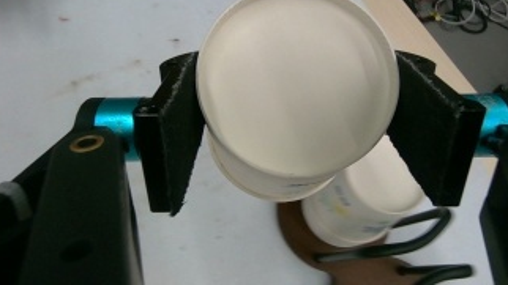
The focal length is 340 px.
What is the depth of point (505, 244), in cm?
6.7
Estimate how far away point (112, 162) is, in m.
0.063
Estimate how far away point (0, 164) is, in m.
0.323
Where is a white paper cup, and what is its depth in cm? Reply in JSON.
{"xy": [297, 76], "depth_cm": 9.9}
